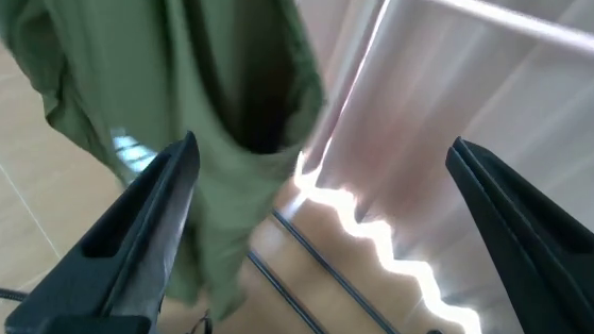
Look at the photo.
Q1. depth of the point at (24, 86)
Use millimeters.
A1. 1242 mm

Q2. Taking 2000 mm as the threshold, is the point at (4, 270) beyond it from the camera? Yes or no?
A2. no

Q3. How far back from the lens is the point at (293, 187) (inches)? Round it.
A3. 46 in

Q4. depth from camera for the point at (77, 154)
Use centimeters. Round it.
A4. 114 cm

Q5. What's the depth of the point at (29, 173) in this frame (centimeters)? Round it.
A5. 108 cm

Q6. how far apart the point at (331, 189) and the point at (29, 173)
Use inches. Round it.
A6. 38 in

